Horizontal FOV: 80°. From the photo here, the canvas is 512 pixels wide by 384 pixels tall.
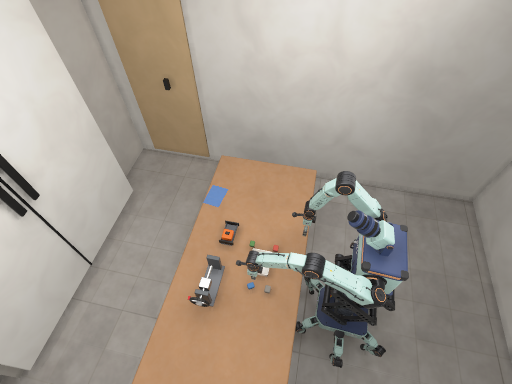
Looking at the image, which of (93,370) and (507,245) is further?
(507,245)

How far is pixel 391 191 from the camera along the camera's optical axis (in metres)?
3.324

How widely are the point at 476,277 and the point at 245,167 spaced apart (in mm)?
2284

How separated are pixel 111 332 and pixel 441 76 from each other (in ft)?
10.669

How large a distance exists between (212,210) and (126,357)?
4.431 feet

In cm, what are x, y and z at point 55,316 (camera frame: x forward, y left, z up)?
(245.1, 159.8, -99.2)

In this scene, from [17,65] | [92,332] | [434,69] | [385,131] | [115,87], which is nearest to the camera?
[17,65]

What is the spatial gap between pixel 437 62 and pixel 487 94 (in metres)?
0.492

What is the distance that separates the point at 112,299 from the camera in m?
2.658

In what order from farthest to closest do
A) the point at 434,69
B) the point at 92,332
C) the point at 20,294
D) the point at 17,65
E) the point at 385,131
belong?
the point at 385,131, the point at 92,332, the point at 434,69, the point at 20,294, the point at 17,65

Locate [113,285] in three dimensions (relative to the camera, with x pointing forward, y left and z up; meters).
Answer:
(2.732, 1.266, -0.831)

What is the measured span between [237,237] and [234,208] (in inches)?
9.47

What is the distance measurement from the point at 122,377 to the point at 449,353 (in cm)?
251.1

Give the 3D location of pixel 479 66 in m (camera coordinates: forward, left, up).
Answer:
(2.174, -1.580, 0.887)

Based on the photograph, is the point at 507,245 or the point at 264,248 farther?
the point at 507,245

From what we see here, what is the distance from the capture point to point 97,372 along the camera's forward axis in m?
2.331

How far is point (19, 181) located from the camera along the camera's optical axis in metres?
1.889

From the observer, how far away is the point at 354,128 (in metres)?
2.832

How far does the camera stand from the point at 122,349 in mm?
2424

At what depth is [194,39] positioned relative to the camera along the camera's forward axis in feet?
8.143

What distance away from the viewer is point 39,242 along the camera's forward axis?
7.117 feet

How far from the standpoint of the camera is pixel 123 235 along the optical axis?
303.1cm

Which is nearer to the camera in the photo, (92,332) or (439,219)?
(92,332)
